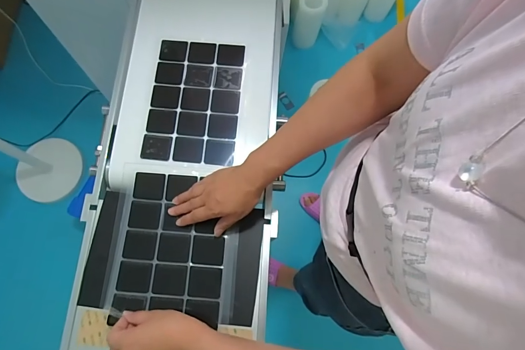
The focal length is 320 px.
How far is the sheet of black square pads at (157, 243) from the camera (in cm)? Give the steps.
Opposite edges: (188, 177), (166, 308)
True size ≈ 22.9 cm
Size in pixels = √((188 − 166)² + (308 − 177)²) = 133 px
Distance = focal length × true size / size in pixels = 320 × 22.9 / 133 = 55.1 cm
